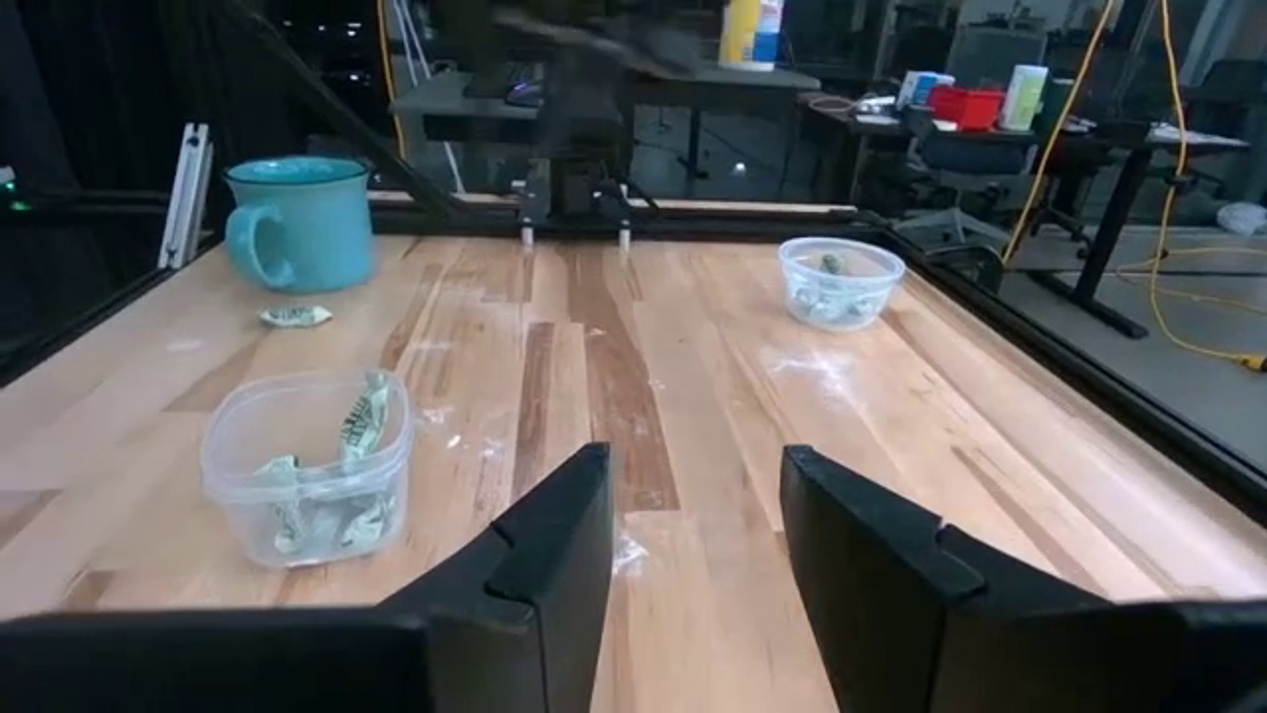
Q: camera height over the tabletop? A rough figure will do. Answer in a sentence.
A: The camera is at 23 cm.
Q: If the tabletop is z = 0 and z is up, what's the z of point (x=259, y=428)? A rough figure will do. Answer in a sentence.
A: It's 4 cm up.
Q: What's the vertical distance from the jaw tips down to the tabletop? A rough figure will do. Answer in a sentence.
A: The drop is 16 cm.
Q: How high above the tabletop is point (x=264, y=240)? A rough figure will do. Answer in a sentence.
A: It's 5 cm up.
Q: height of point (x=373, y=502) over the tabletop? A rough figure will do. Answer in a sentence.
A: Its height is 3 cm.
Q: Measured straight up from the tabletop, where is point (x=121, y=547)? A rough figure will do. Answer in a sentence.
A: Its height is 0 cm.
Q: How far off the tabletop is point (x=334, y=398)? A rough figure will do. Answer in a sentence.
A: Its height is 5 cm.
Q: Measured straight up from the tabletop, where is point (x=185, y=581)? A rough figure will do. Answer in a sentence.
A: Its height is 0 cm.
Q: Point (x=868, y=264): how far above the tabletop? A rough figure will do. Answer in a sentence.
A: It's 4 cm up.
